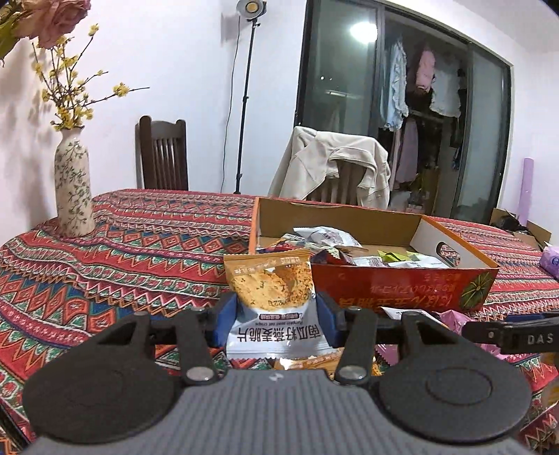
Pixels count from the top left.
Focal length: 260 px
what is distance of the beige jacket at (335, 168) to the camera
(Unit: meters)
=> 1.235 m
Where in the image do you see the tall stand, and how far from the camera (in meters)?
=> (245, 100), 1.667 m
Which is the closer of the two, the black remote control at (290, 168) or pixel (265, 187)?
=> not found
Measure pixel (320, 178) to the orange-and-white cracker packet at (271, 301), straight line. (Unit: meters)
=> 1.141 m
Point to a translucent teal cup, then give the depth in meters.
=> can't see any translucent teal cup
